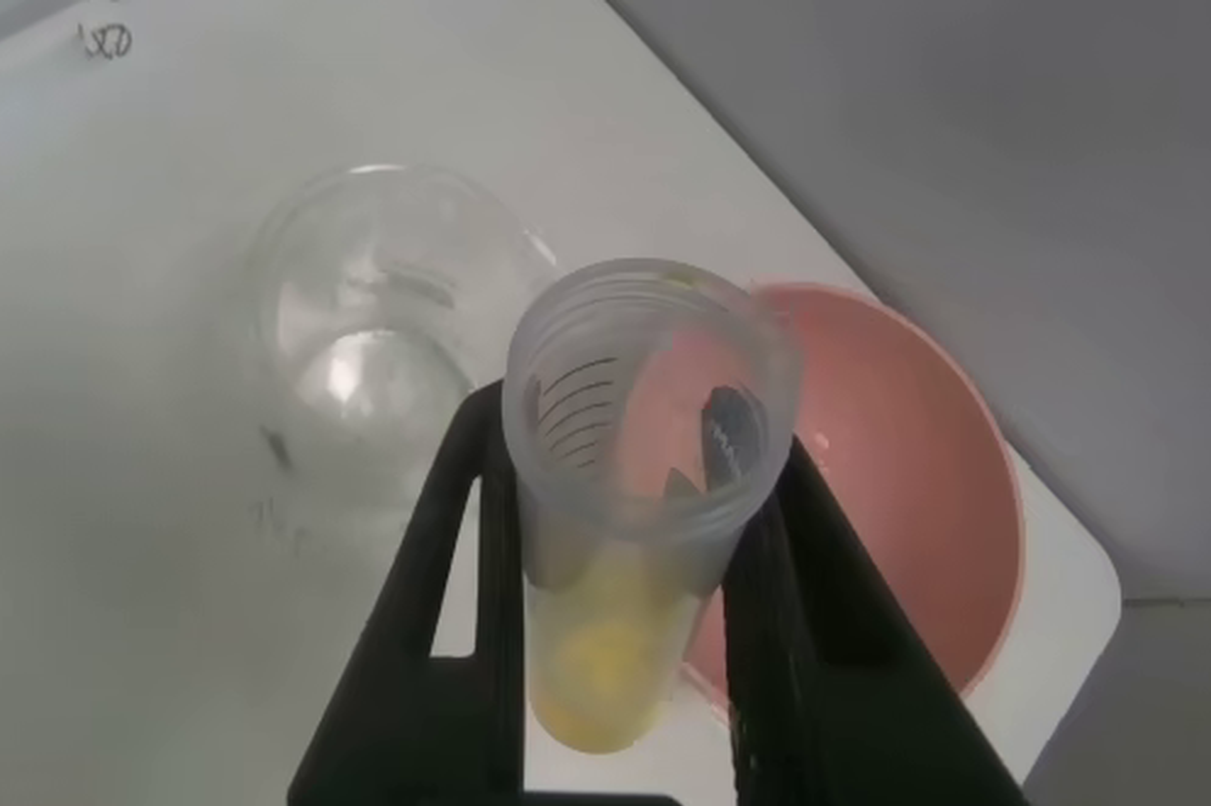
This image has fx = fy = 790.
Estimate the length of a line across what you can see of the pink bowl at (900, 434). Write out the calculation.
True size: about 13.1 cm
Edges: (811, 285), (1010, 617)
Size in the image = sqrt((1010 - 811)^2 + (617 - 285)^2) = 387 px
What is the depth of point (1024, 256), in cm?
30.8
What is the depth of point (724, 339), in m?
0.109
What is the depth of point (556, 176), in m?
0.342
